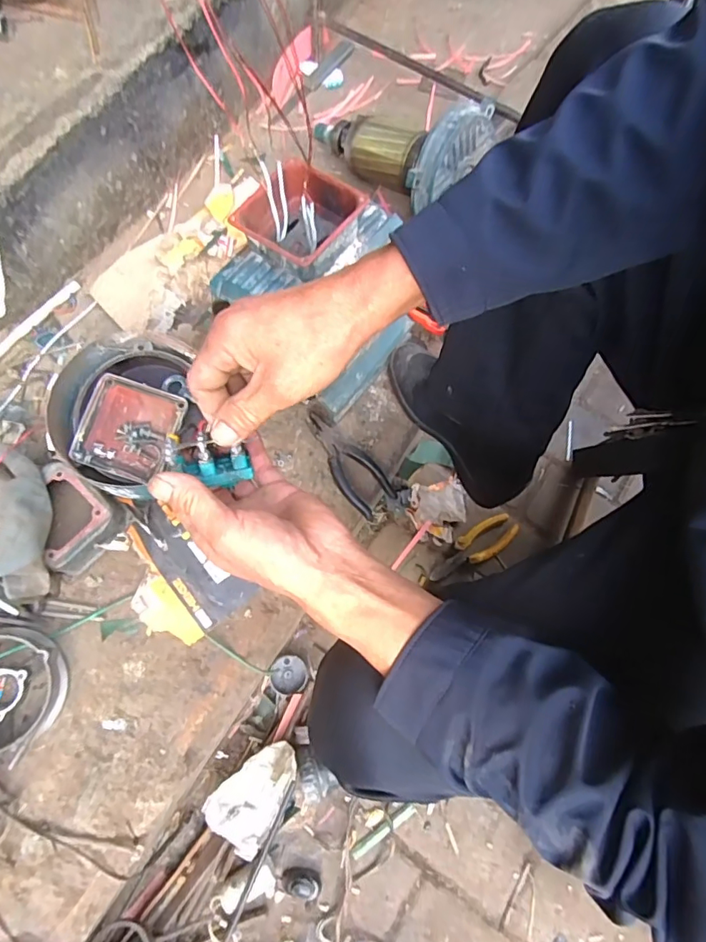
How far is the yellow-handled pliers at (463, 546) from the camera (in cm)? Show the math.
Opposite edges: (430, 582), (513, 520)
True size across the view ~ 16.7 cm
Size in the image = sqrt((513 - 430)**2 + (582 - 520)**2) = 104 px
Focal length ~ 500 px
Distance = focal length * true size / size in the image = 500 * 16.7 / 104 = 80.3 cm
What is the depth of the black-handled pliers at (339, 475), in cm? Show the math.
Opposite edges: (308, 406), (396, 500)
True size across the view ~ 17.3 cm
Size in the image = sqrt((396 - 308)**2 + (500 - 406)**2) = 129 px
Distance = focal length * true size / size in the image = 500 * 17.3 / 129 = 67.1 cm
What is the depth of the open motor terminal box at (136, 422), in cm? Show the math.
Opposite edges: (145, 385), (108, 476)
True size across the view ~ 11.6 cm
Size in the image = sqrt((145 - 108)**2 + (476 - 385)**2) = 98 px
Distance = focal length * true size / size in the image = 500 * 11.6 / 98 = 59.2 cm
